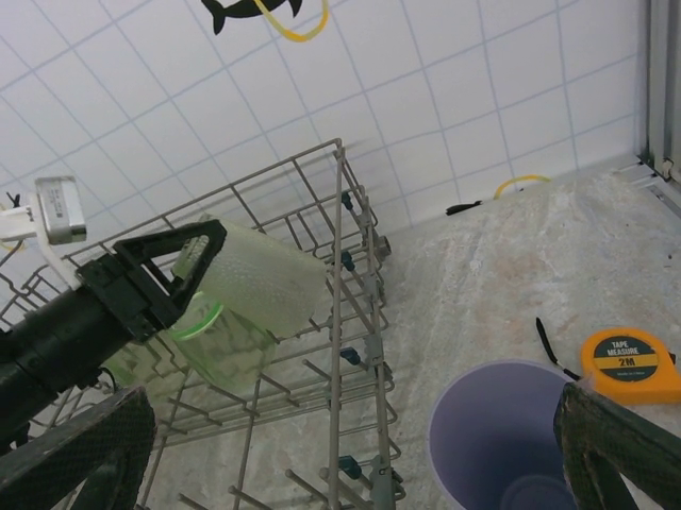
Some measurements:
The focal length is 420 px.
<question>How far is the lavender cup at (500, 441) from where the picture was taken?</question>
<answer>10.6 in</answer>
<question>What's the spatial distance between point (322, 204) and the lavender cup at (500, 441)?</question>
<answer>15.3 in</answer>
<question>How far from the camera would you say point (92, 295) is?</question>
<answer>10.8 in</answer>
